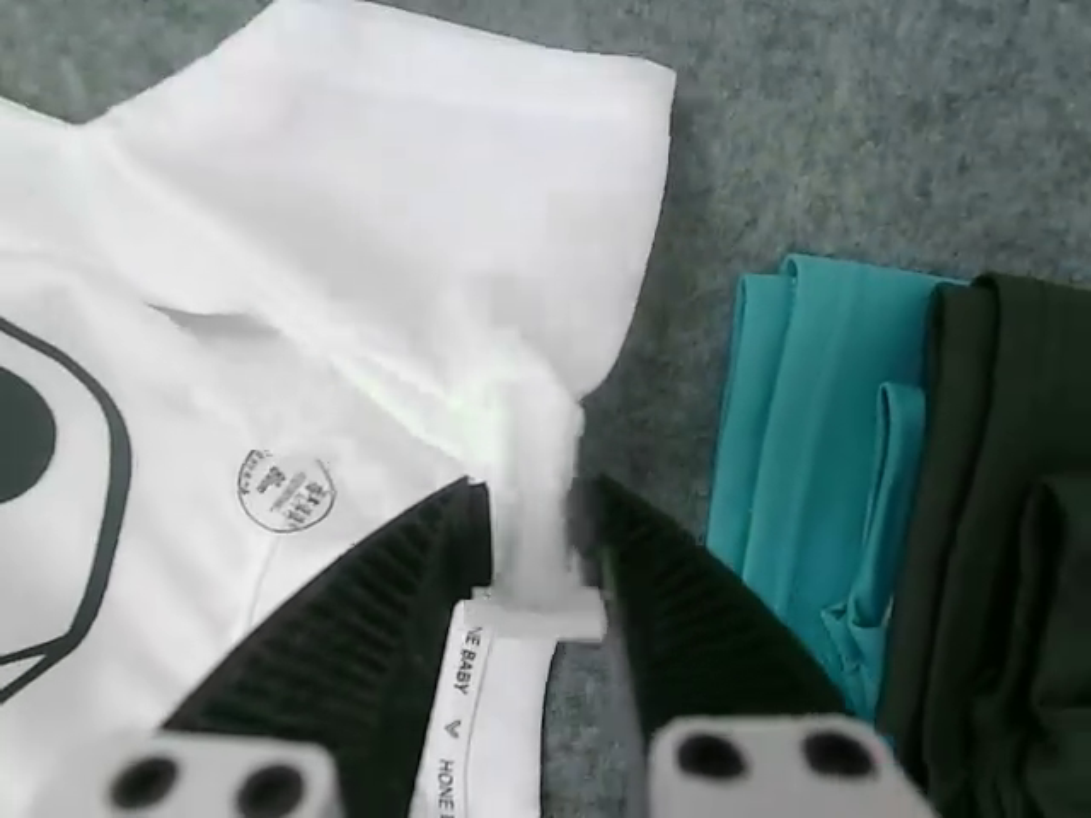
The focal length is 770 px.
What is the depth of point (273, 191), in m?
0.169
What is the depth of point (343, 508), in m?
0.178
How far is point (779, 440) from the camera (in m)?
0.186
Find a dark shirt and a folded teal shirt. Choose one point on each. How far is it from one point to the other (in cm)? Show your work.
Dark shirt: pixel (1006, 512), depth: about 17.5 cm
Folded teal shirt: pixel (819, 460), depth: about 18.9 cm
Offset across the image: about 3.9 cm
Depth offset = 18.9 - 17.5 = 1.4 cm
Distance = sqrt(offset across the image^2 + depth offset^2) = sqrt(3.9^2 + 1.4^2) = 4.1 cm
